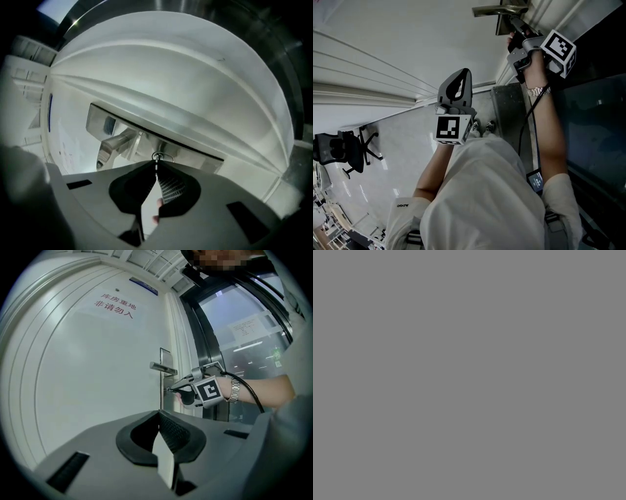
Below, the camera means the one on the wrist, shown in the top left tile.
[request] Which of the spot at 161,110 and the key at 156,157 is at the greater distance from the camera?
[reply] the key at 156,157
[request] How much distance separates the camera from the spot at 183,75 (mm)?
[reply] 74 millimetres
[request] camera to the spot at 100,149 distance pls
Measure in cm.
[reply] 8.4 centimetres
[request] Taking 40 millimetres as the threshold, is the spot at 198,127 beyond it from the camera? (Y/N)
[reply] Y
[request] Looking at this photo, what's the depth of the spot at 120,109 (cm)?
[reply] 13.6 centimetres
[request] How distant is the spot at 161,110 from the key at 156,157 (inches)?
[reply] 3.4 inches
